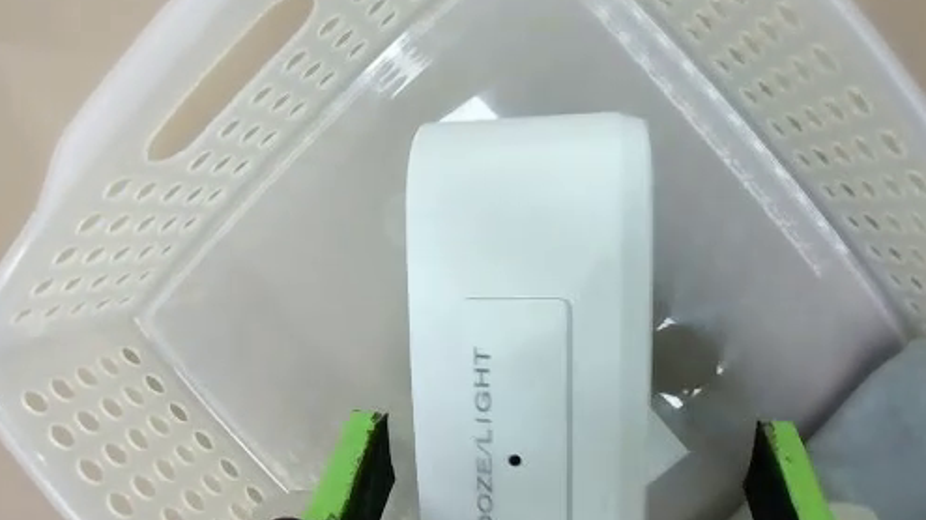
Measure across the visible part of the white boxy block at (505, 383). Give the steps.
Real span: about 4.9 cm
Endpoints: (410, 383), (650, 383)
Span in pixels = 650 - 410 = 240 px
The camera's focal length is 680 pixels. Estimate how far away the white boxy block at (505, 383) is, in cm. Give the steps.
Depth = focal length * real span / span in pixels = 680 * 4.9 / 240 = 13.9 cm
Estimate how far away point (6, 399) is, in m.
0.136
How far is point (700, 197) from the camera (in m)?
0.201
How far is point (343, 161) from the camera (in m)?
0.201
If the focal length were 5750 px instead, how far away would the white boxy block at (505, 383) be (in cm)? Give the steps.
Depth = focal length * real span / span in pixels = 5750 * 4.9 / 240 = 117.4 cm
